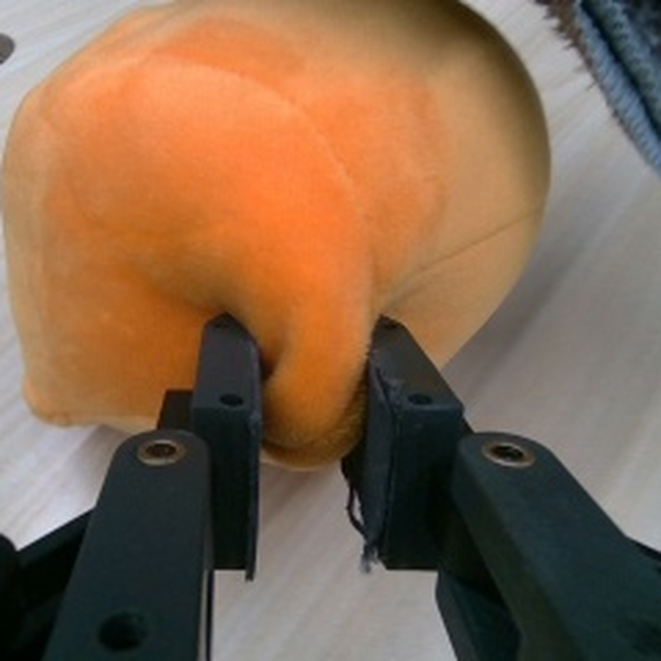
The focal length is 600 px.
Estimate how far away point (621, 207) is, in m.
0.224
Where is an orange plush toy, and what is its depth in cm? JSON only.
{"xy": [279, 152], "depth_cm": 8.6}
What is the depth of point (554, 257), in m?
0.212
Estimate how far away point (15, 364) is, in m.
0.202
